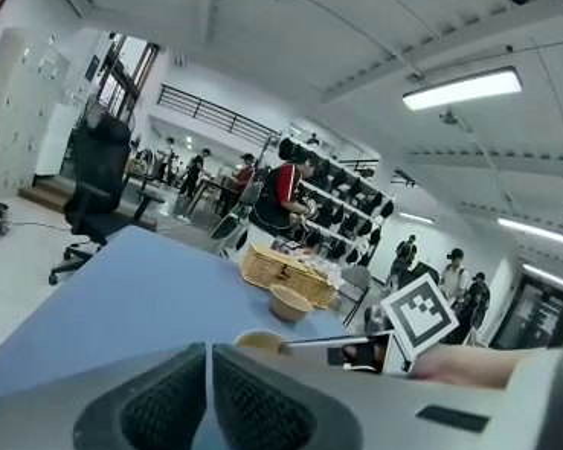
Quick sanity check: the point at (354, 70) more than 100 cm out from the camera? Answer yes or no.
yes
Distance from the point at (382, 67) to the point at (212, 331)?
300 cm
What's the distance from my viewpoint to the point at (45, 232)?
145 cm
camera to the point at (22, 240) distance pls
114 cm
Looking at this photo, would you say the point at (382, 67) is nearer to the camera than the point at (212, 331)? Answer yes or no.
no
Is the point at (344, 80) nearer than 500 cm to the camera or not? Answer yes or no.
yes
